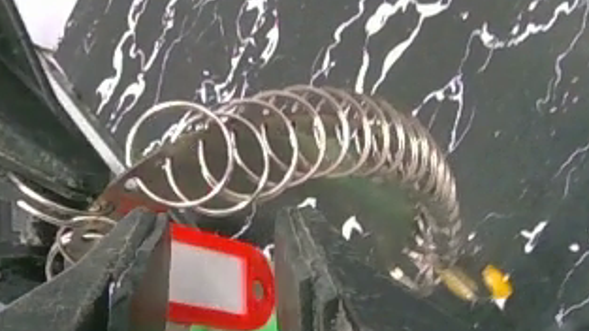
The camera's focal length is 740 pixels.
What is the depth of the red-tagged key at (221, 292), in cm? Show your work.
Real size: about 2.1 cm
Opposite edges: (220, 327), (224, 237)
Size in pixels = sqrt((224 - 220)^2 + (327 - 237)^2) = 90 px
Depth = focal length * real size / size in pixels = 740 * 2.1 / 90 = 17.3 cm
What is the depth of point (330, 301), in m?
0.096
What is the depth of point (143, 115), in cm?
59.0
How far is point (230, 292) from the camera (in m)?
0.172
